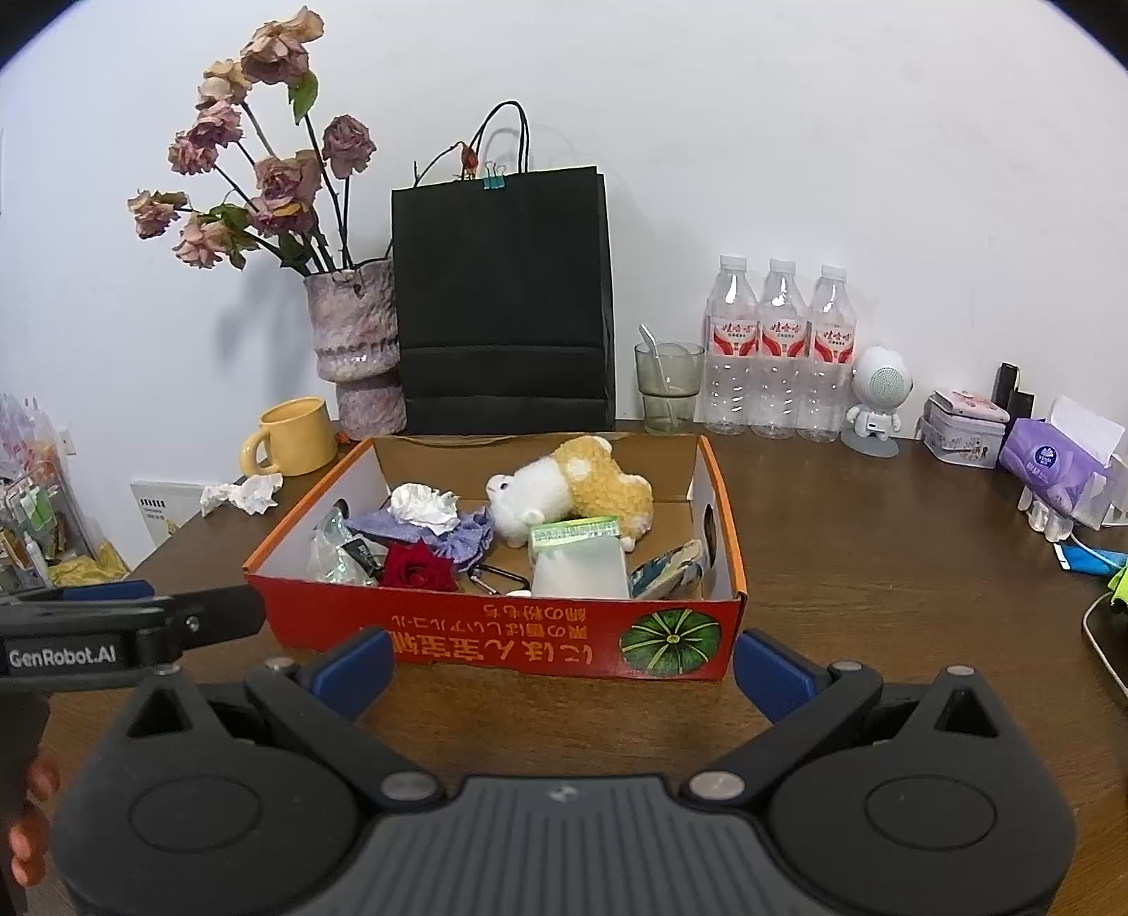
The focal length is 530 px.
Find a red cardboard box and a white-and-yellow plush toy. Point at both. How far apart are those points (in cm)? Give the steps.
Red cardboard box: pixel (493, 638), depth ≈ 31.1 cm
White-and-yellow plush toy: pixel (564, 489), depth ≈ 43.5 cm
Offset across the image ≈ 10.4 cm
Depth offset = 43.5 - 31.1 = 12.4 cm
Straight-line distance = √(offset across the image² + depth offset²) = √(10.4² + 12.4²) = 16.2 cm
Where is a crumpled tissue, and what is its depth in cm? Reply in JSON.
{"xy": [243, 493], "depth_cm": 54.6}
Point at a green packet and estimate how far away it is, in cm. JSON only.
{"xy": [573, 529], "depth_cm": 38.3}
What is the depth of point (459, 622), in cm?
30.6
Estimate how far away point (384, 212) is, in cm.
62.6
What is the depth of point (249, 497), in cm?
54.4
